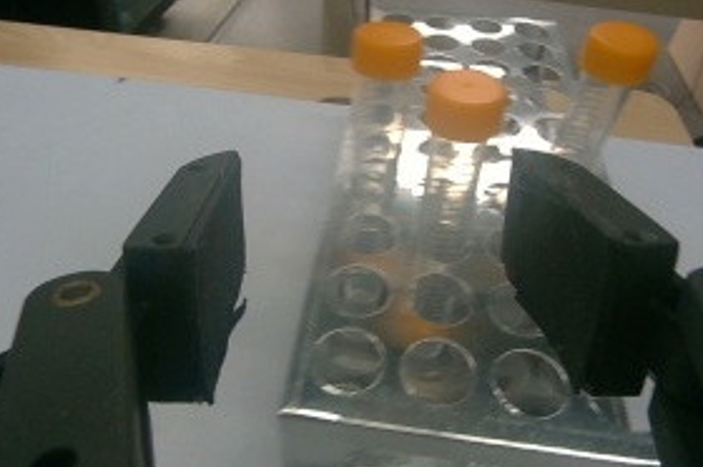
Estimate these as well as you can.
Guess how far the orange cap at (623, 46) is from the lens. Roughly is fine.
roughly 6 in

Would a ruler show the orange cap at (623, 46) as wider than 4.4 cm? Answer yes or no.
no

